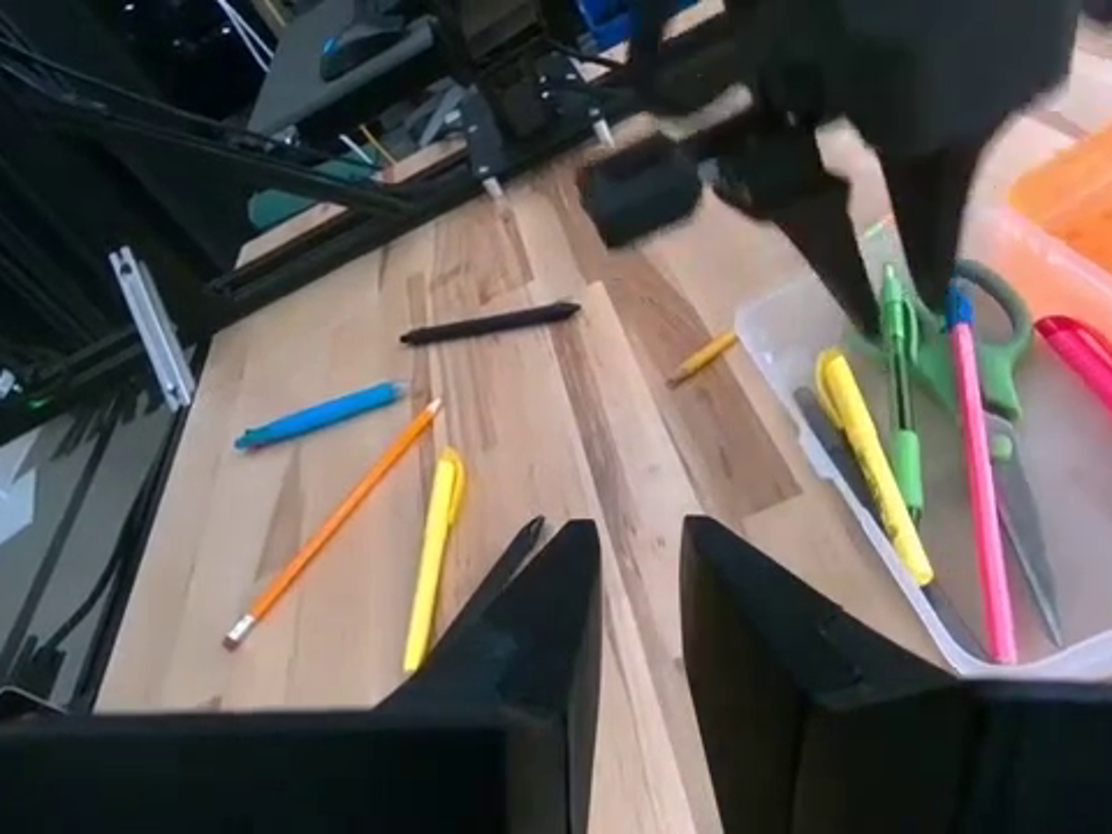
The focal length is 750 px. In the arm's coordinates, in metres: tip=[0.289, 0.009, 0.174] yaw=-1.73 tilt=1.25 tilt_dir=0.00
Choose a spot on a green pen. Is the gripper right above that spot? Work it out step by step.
Green pen: pixel (897, 313)
Going straight down, the gripper lands: below the picture
Offset right in the picture ≈ 0.083 m
Offset up in the picture ≈ 0.218 m
Picture right, in the arm's axes = (cos(yaw), sin(yaw)) = (cos(-1.73), sin(-1.73)) = (-0.159, -0.987)
Picture up, in the arm's axes = (-sin(yaw), cos(yaw)) = (0.987, -0.159)
Move = offset right × picture right + offset up × picture up = 0.083 × (-0.159, -0.987) + 0.218 × (0.987, -0.159) = (0.202, -0.117) m
New position = tip + move = (0.289, 0.009) + (0.202, -0.117) = (0.491, -0.108) m
Distance to move = √(0.202² + (-0.117)²) = 0.233 m
Lined up (within 0.02 m)? 0.233 ≥ 0.02, so no
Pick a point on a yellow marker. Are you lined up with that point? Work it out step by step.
Yellow marker: pixel (448, 483)
Going straight down, the gripper lands: below the picture
Offset right in the picture ≈ -0.159 m
Offset up in the picture ≈ 0.220 m
Picture right, in the arm's axes = (cos(yaw), sin(yaw)) = (cos(-1.73), sin(-1.73)) = (-0.159, -0.987)
Picture up, in the arm's axes = (-sin(yaw), cos(yaw)) = (0.987, -0.159)
Move = offset right × picture right + offset up × picture up = -0.159 × (-0.159, -0.987) + 0.220 × (0.987, -0.159) = (0.242, 0.122) m
New position = tip + move = (0.289, 0.009) + (0.242, 0.122) = (0.531, 0.131) m
Distance to move = √(0.242² + 0.122²) = 0.271 m
Lined up (within 0.02 m)? 0.271 ≥ 0.02, so no
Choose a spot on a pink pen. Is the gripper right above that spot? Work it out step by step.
Pink pen: pixel (1092, 360)
Going straight down, the gripper lands: below the picture
Offset right in the picture ≈ 0.140 m
Offset up in the picture ≈ 0.167 m
Picture right, in the arm's axes = (cos(yaw), sin(yaw)) = (cos(-1.73), sin(-1.73)) = (-0.159, -0.987)
Picture up, in the arm's axes = (-sin(yaw), cos(yaw)) = (0.987, -0.159)
Move = offset right × picture right + offset up × picture up = 0.140 × (-0.159, -0.987) + 0.167 × (0.987, -0.159) = (0.143, -0.165) m
New position = tip + move = (0.289, 0.009) + (0.143, -0.165) = (0.432, -0.156) m
Distance to move = √(0.143² + (-0.165)²) = 0.218 m
Lined up (within 0.02 m)? 0.218 ≥ 0.02, so no
